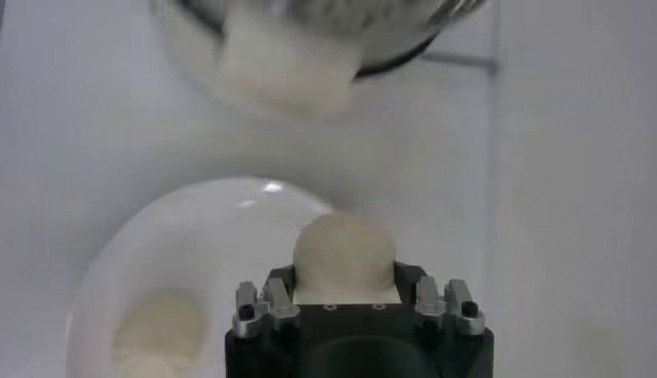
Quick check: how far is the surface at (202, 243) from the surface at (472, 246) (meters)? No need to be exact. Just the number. 0.37
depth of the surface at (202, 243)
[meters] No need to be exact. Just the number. 0.36
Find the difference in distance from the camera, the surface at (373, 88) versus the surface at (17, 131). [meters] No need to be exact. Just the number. 0.14
